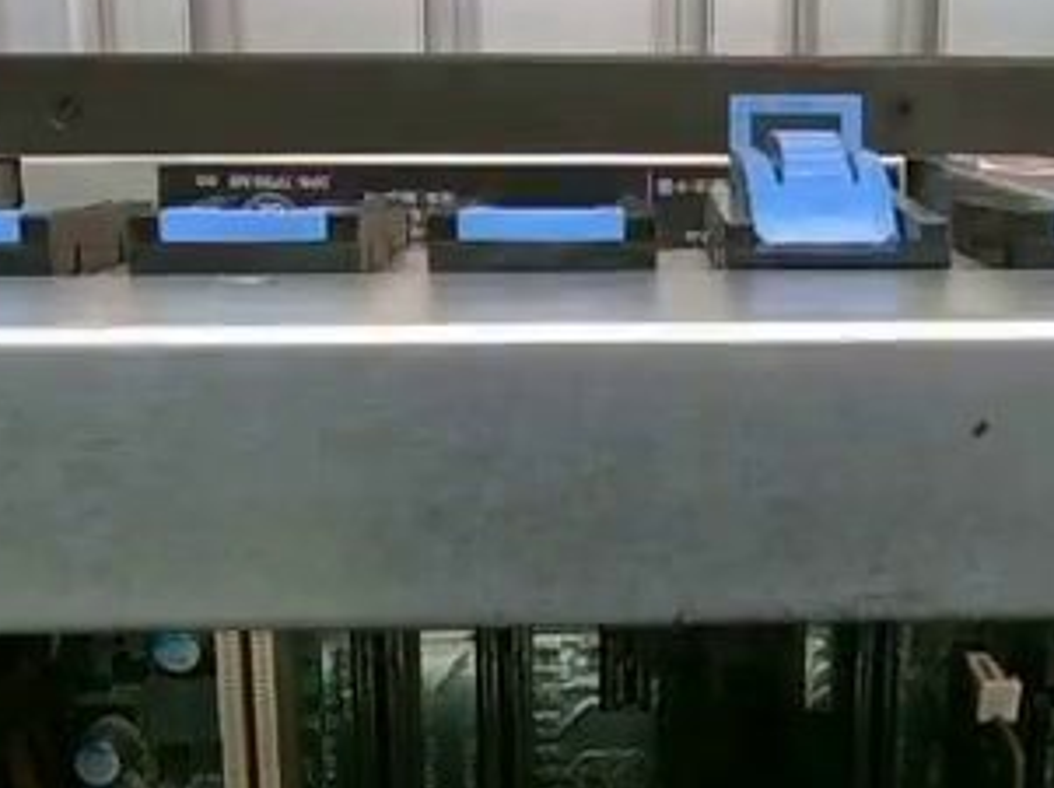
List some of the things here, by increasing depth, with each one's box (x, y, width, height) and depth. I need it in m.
- black plastic part: [427, 203, 231, 70]; 0.093 m
- black plastic part: [126, 203, 280, 74]; 0.094 m
- blue latch: [158, 207, 175, 38]; 0.095 m
- blue latch: [455, 207, 172, 38]; 0.095 m
- black plastic part: [707, 182, 245, 88]; 0.098 m
- blue latch: [728, 95, 172, 150]; 0.106 m
- blue capacitor: [147, 630, 56, 46]; 0.224 m

